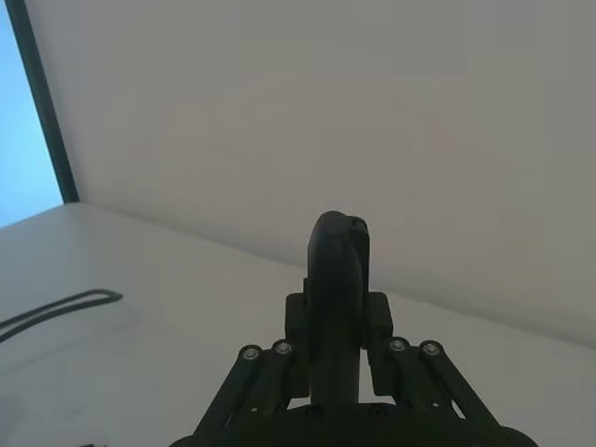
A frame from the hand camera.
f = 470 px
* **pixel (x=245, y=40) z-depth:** 45cm
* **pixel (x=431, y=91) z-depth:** 37cm
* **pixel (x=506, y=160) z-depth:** 36cm
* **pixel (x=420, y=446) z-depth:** 10cm
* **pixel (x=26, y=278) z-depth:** 51cm
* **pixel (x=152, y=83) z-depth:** 54cm
